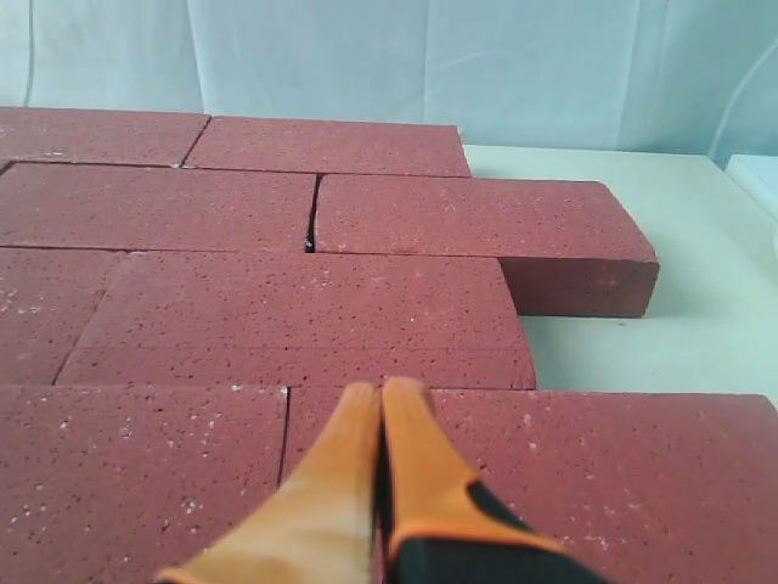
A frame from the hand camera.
Euclidean distance, fingertips → the brick at (576, 258) in cm?
=> About 30.8 cm
